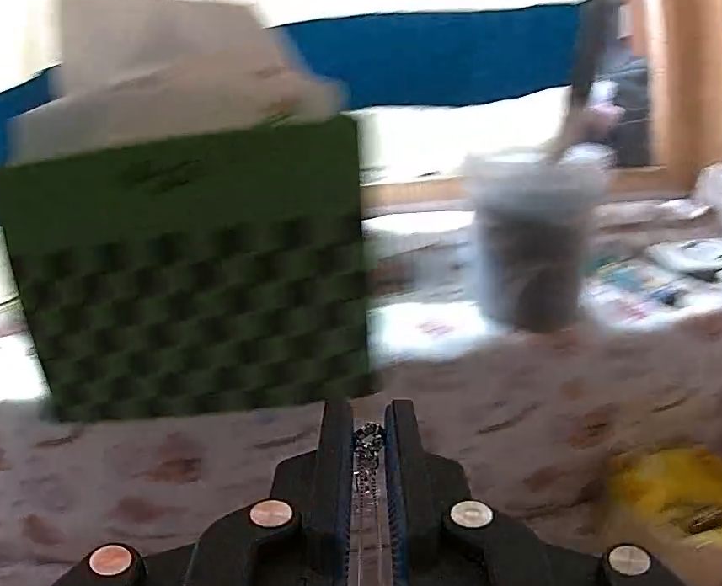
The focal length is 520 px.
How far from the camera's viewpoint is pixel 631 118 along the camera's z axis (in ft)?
1.521

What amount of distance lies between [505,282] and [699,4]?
381mm

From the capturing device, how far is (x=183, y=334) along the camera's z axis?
0.221 meters

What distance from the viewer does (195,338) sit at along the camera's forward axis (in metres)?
0.222

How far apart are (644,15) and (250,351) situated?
1.588 ft

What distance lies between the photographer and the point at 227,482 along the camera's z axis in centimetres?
28.2

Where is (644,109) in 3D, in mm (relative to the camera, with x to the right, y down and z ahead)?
(289, -185, 447)

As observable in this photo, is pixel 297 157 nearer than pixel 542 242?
Yes

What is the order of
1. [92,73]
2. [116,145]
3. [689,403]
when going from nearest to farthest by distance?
[116,145]
[92,73]
[689,403]

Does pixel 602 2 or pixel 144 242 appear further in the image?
pixel 602 2

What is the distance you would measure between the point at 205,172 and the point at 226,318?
65mm

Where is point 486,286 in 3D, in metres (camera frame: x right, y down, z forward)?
(0.077, -0.004, 0.310)

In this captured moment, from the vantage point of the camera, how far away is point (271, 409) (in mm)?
269

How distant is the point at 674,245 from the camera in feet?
1.237

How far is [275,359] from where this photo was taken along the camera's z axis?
23.3 cm

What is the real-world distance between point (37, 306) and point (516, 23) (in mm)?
288

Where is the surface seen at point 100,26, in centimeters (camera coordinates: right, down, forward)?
(-12.9, -13.1, 20.8)

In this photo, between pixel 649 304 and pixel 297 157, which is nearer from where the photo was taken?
pixel 297 157

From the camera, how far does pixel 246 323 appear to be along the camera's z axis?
224 millimetres

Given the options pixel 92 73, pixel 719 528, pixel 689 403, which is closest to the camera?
pixel 92 73

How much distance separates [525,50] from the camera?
0.873 feet

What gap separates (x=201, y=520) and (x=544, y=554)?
277mm

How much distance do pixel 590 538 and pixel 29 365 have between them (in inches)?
15.34
